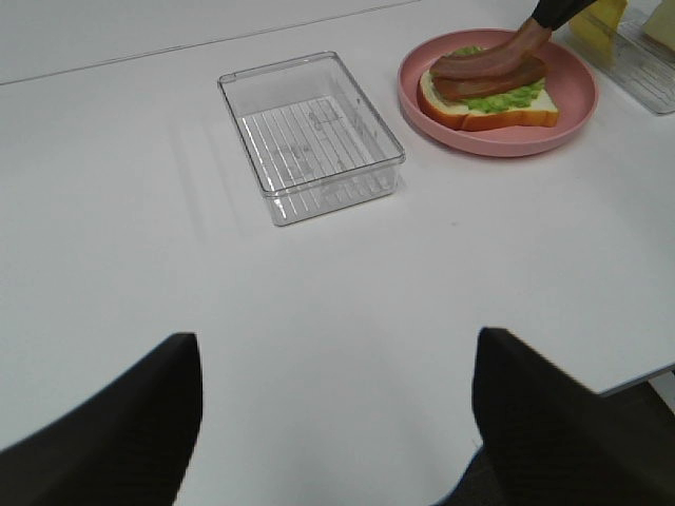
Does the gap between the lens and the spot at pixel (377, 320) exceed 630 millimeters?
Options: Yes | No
No
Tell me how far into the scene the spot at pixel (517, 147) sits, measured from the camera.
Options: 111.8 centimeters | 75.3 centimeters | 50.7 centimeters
50.7 centimeters
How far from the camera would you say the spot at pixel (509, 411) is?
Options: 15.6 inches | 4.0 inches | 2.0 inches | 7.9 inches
4.0 inches
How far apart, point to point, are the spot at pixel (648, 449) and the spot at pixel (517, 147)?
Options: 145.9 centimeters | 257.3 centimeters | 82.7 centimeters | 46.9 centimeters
46.9 centimeters
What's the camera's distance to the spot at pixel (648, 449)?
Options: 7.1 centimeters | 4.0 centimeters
7.1 centimeters
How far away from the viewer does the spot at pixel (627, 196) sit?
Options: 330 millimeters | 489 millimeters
489 millimeters
